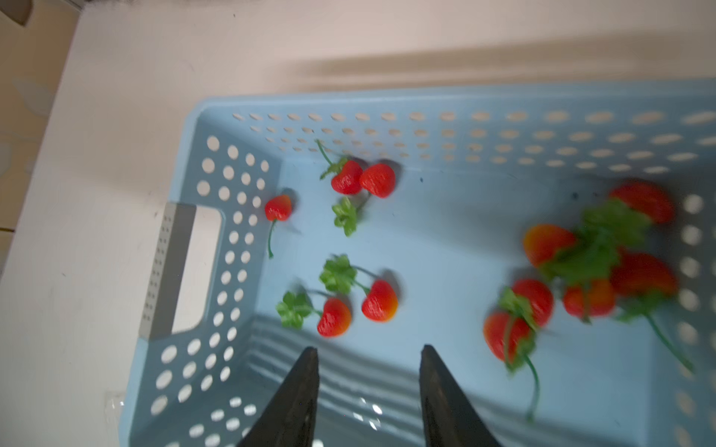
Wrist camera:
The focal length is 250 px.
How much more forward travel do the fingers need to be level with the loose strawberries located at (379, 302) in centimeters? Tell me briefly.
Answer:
7.2cm.
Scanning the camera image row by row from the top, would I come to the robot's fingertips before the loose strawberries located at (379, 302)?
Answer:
No.
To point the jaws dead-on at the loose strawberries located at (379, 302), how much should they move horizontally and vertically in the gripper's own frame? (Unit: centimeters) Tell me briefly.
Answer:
Move 1.3cm to the right and 3.9cm down.
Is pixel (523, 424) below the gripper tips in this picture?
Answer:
Yes.
